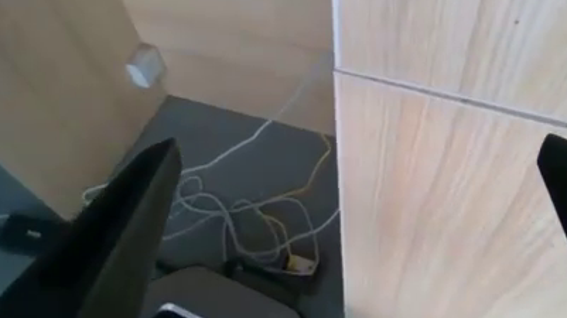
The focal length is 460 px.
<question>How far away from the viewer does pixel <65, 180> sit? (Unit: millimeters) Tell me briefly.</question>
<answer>The distance between the lens and pixel <65, 180> is 1192 mm.</answer>
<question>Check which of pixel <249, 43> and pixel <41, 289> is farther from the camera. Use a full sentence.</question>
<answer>Of pixel <249, 43> and pixel <41, 289>, the camera is farther from pixel <249, 43>.</answer>
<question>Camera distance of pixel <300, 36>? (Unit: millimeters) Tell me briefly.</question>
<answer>The scene depth at pixel <300, 36> is 1037 mm.</answer>
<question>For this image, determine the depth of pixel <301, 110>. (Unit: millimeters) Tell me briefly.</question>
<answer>Pixel <301, 110> is at a depth of 1266 mm.</answer>
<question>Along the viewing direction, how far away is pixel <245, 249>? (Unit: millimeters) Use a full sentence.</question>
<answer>The estimated depth of pixel <245, 249> from the camera is 1180 mm.</answer>
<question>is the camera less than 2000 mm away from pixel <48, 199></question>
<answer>yes</answer>
